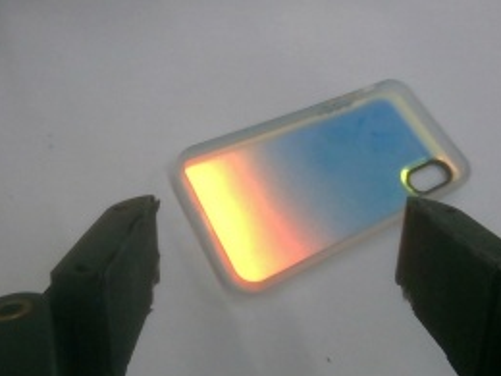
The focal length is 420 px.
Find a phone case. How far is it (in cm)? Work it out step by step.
Position in the image: (295, 184)
Edges: (290, 115), (352, 239)
Size in pixels = √((352 - 290)² + (239 - 115)²) = 139 px
True size ≈ 7.7 cm
Depth = focal length · true size / size in pixels = 420 · 7.7 / 139 = 23.3 cm
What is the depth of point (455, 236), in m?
0.078
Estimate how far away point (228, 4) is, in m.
0.268
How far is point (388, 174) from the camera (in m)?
0.234
